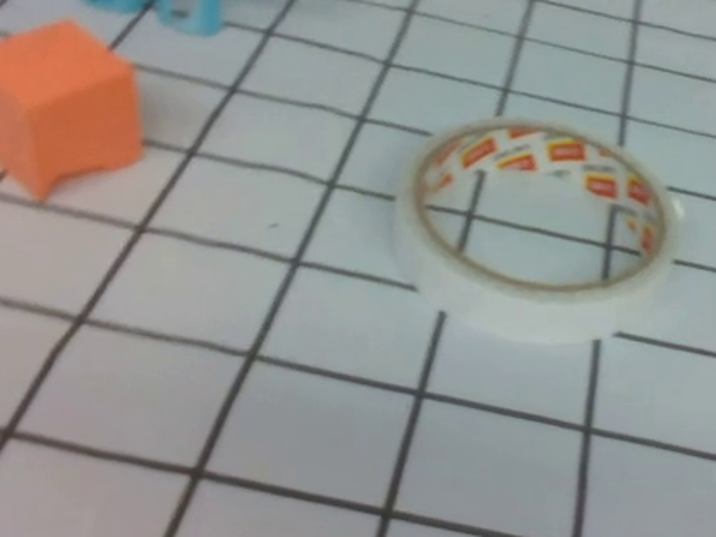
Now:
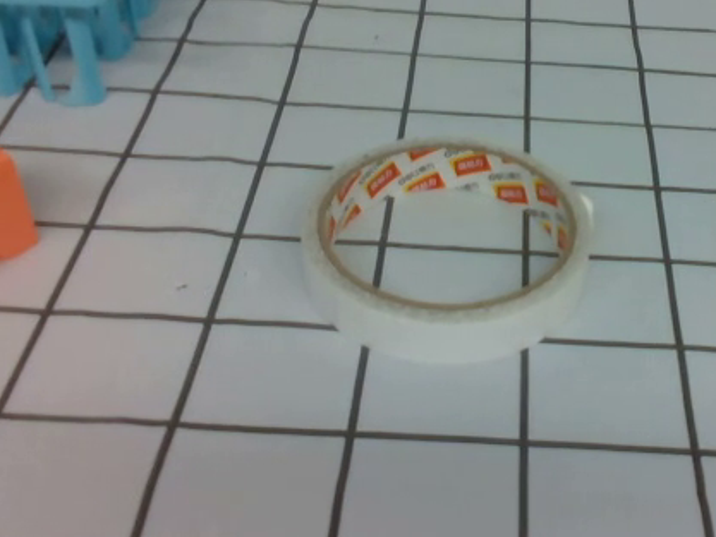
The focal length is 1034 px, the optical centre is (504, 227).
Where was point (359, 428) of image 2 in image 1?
[429, 389]
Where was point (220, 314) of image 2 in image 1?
[307, 258]
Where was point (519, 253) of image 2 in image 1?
[602, 245]
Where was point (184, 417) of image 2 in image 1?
[263, 351]
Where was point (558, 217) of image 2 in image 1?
[647, 216]
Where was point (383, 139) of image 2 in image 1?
[483, 114]
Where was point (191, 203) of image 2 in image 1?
[291, 145]
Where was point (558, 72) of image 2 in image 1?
[660, 77]
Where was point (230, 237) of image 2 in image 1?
[325, 185]
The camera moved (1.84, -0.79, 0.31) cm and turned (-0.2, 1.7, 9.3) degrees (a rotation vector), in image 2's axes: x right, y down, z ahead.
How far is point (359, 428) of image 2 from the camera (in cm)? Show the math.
Match in image 1: (429, 389)
Lens distortion: small
Without the rotation = (429, 389) rotated by (0.2, -1.7, -9.3) degrees = (425, 398)
Disparity in x = 425 - 359 = 66 px
Pixels from centre = 425 - 504 = -79 px
Depth = (focal length * move right - pixels from centre * move ahead) / disparity = (1034 * 1.84 - (-79) * 0.31) / 66 = (1902.56 - (-24.49)) / 66 = 1927.05 / 66 = 29.2 cm
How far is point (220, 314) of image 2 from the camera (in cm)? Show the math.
Match in image 1: (307, 258)
Lens distortion: small
Without the rotation = (307, 258) rotated by (0.2, -1.7, -9.3) degrees = (283, 289)
Disparity in x = 283 - 220 = 63 px
Pixels from centre = 283 - 504 = -221 px
Depth = (focal length * move right - pixels from centre * move ahead) / disparity = (1034 * 1.84 - (-221) * 0.31) / 63 = (1902.56 - (-68.51)) / 63 = 1971.07 / 63 = 31.3 cm
